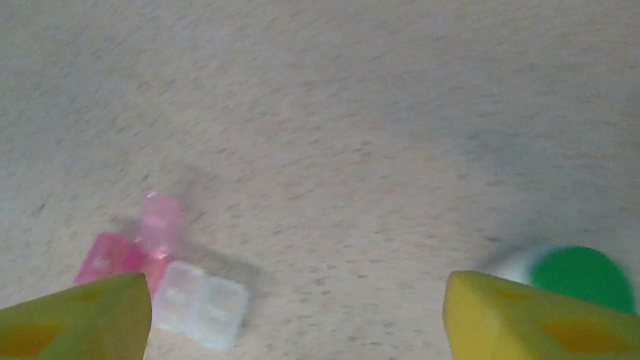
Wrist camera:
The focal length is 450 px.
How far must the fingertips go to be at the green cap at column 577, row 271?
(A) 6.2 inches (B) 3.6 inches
A
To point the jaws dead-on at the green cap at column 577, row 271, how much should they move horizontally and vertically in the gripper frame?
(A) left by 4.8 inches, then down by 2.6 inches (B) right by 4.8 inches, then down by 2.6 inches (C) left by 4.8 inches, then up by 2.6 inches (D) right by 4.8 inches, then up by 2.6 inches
B
